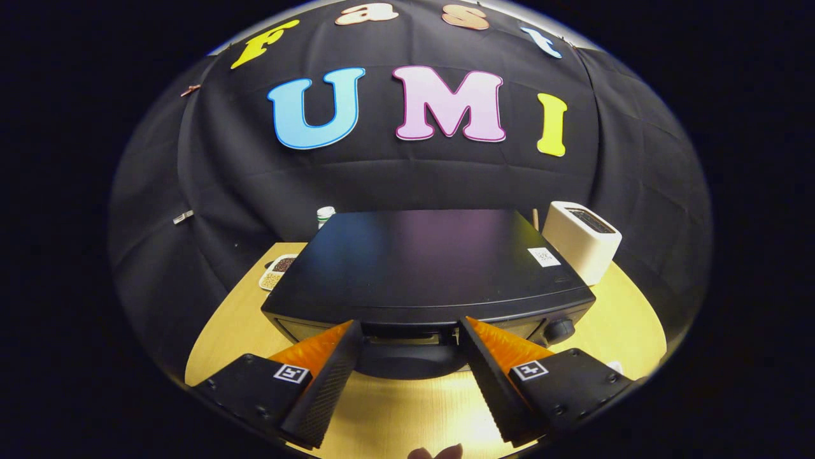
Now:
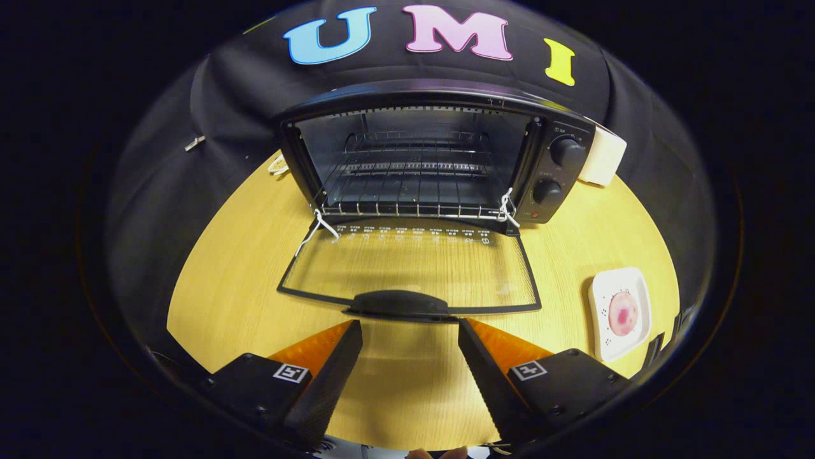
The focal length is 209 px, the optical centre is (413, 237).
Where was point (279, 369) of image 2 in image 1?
on the gripper
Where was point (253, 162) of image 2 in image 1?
[243, 253]
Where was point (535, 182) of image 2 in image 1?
hidden
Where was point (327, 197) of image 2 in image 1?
hidden
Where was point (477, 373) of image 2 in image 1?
on the gripper
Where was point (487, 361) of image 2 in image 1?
on the gripper
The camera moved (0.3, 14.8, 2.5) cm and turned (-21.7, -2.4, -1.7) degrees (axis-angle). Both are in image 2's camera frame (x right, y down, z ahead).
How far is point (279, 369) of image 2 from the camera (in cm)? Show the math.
In image 1: it moves with the camera, so can't triangulate
Estimated depth ≈ 6.1 cm
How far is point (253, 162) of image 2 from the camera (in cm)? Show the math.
In image 1: (243, 253)
Lens distortion: too large to triangulate
Estimated depth ≈ 61.5 cm
